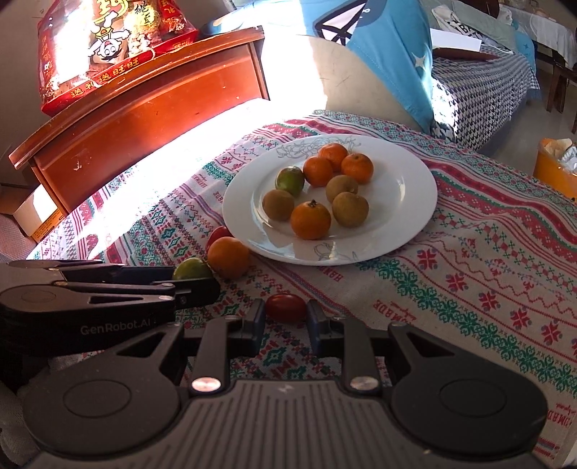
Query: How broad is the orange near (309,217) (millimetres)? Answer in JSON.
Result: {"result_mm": 31}
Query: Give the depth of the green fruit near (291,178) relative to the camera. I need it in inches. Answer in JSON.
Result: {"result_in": 9}
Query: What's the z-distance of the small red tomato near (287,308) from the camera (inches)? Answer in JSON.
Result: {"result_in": 6}
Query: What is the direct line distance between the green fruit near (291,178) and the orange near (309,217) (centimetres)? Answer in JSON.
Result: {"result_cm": 6}
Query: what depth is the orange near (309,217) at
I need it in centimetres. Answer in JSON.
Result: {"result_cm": 20}
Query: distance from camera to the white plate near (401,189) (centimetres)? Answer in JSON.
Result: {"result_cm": 23}
